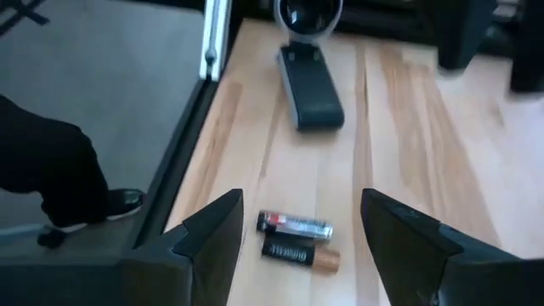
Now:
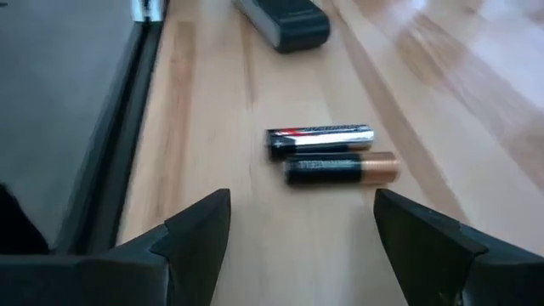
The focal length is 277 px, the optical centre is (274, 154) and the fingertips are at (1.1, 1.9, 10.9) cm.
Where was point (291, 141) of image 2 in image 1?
[272, 226]
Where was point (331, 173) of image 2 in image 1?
[290, 259]
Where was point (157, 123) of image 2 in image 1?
[192, 183]
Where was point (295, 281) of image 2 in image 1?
out of view
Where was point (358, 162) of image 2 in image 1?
[311, 256]
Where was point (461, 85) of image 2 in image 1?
[438, 187]
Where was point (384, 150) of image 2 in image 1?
[335, 249]
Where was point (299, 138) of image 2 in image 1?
[278, 225]
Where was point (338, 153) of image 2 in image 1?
[301, 244]
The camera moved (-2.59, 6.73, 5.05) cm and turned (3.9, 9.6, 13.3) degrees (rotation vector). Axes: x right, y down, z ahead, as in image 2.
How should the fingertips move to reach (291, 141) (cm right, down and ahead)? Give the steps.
Match in image 1: (272, 226)
Lens distortion: small
With the camera's turn undone = (272, 226) rotated by (-3.9, -9.6, -13.3) degrees = (245, 251)
Parallax in y = 251 - 141 = 110 px
Pixels from centre = 251 - 154 = 97 px
Depth = (focal length * move down - pixels from centre * move ahead) / parallax = (277 * 6.73 - 97 * 5.05) / 110 = (1864.21 - 489.85) / 110 = 1374.36 / 110 = 12.5 cm
Right of the camera = (x - centre x) * depth / focal length = (291 - 274) * 12.5 / 277 = 0.8 cm
Down from the camera = (y - centre y) * depth / focal length = (141 - 154) * 12.5 / 277 = -0.6 cm
Offset = (right, down, depth) - fingertips = (0.8, -0.6, 12.5) - (1.1, 1.9, 10.9) = (-0.3, -2.5, 1.6) cm
Between the fingers? no
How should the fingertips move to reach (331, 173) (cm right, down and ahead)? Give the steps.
Match in image 1: (290, 259)
Lens distortion: small
With the camera's turn undone = (290, 259) rotated by (-3.9, -9.6, -13.3) degrees = (270, 279)
Parallax in y = 279 - 173 = 106 px
Pixels from centre = 279 - 154 = 125 px
Depth = (focal length * move down - pixels from centre * move ahead) / parallax = (277 * 6.73 - 125 * 5.05) / 106 = (1864.21 - 631.25) / 106 = 1232.96 / 106 = 11.6 cm
Right of the camera = (x - centre x) * depth / focal length = (331 - 274) * 11.6 / 277 = 2.4 cm
Down from the camera = (y - centre y) * depth / focal length = (173 - 154) * 11.6 / 277 = 0.8 cm
Offset = (right, down, depth) - fingertips = (2.4, 0.8, 11.6) - (1.1, 1.9, 10.9) = (1.3, -1.1, 0.7) cm
Between the fingers? maybe
